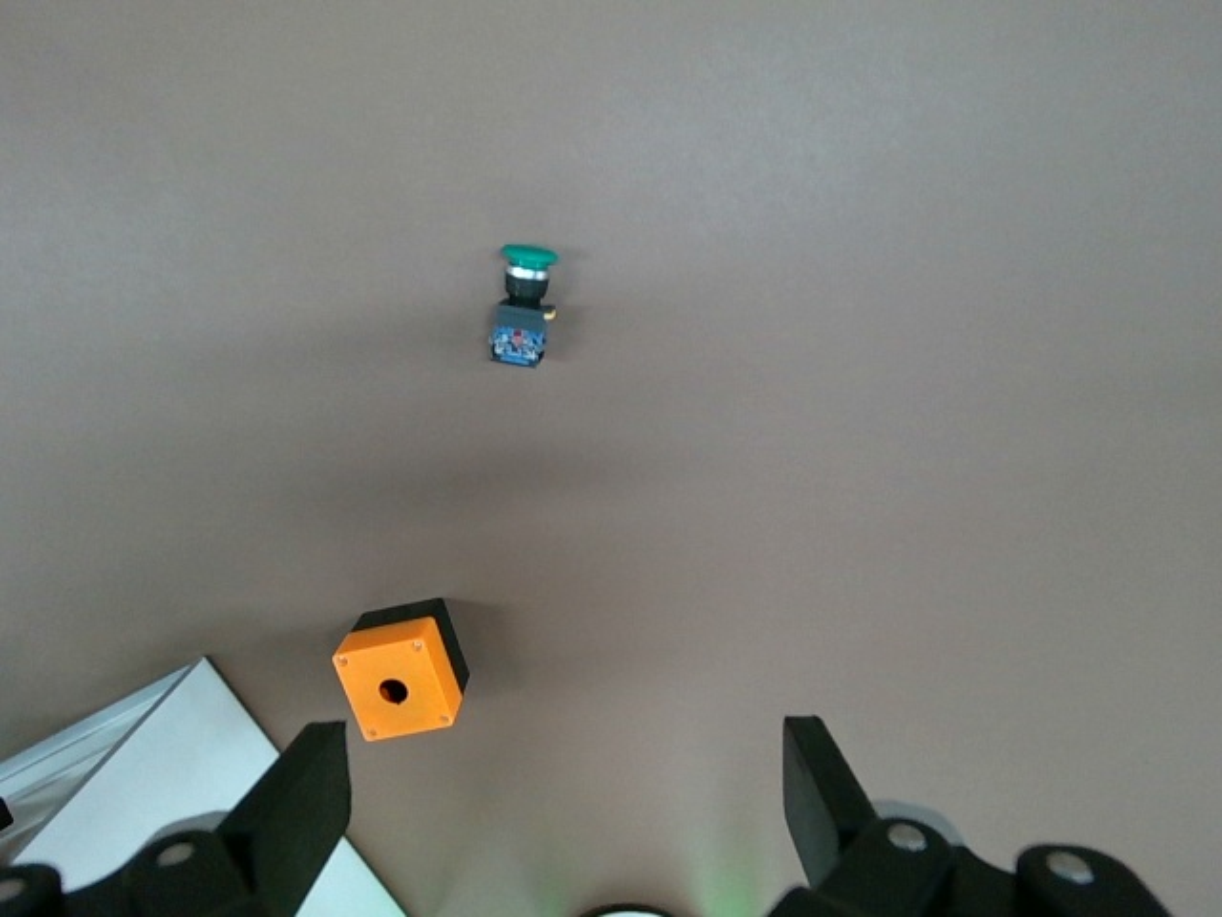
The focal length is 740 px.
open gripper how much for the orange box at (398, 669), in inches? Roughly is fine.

4 in

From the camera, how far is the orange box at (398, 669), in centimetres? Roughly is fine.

55 cm

